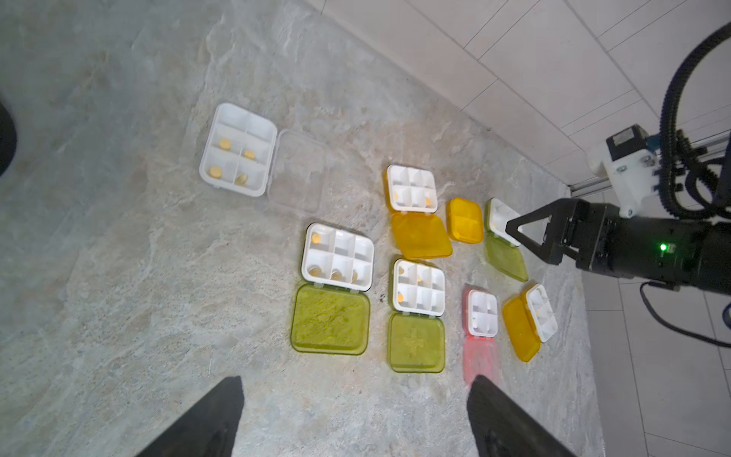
### Work out where to send the fingers, relative to themselves, to reach the dark block at (627, 139). Tell me briefly.
To get to the dark block at (627, 139): 11.5in to the right, 2.2in up and 9.0in forward.

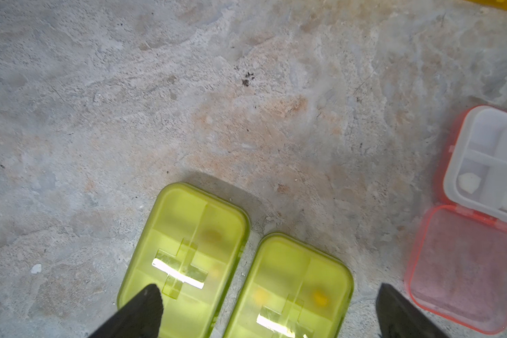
### Work out where to send the fingers, relative to themselves, to reach the pink pillbox at (505, 165). Tell me briefly.
To get to the pink pillbox at (505, 165): 6.5in to the right, 0.6in up and 3.1in forward.

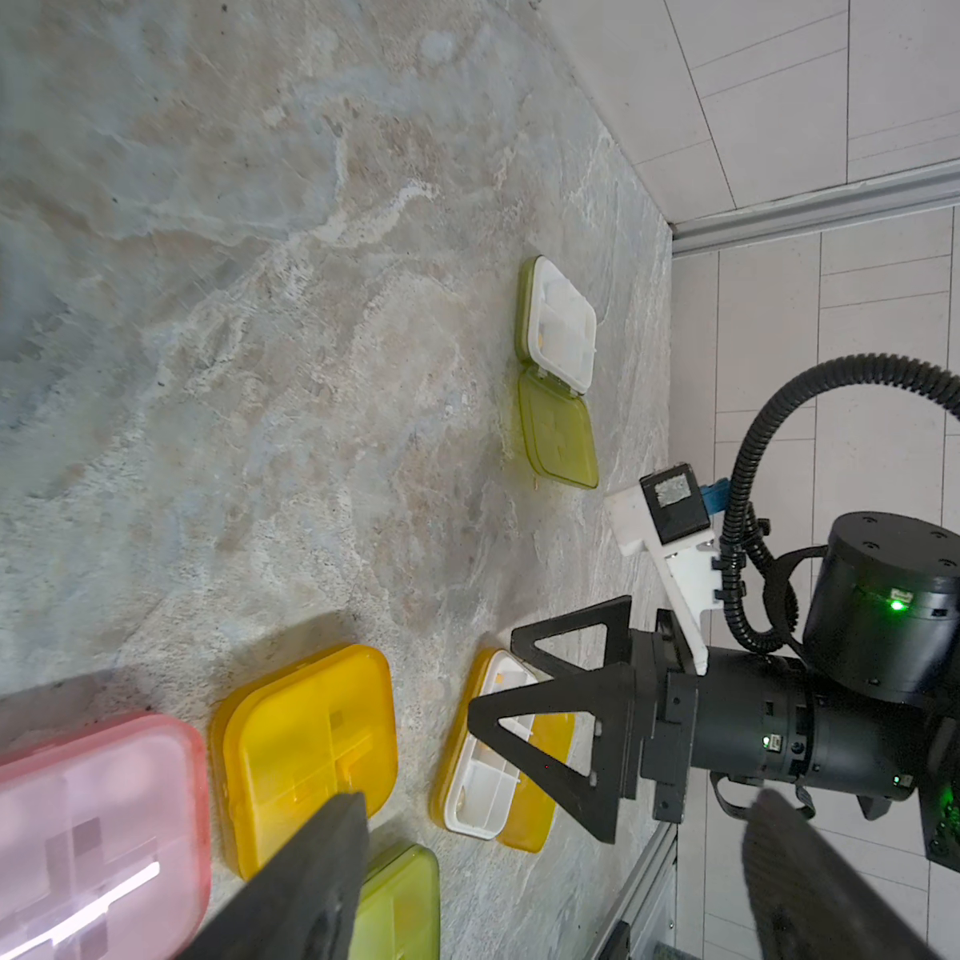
### Work out where to send the fingers, relative to themselves, to reach the green-lidded pillbox at (558, 323). Tell me briefly.
To get to the green-lidded pillbox at (558, 323): 0.1in to the right, 1.0in up and 12.7in forward.

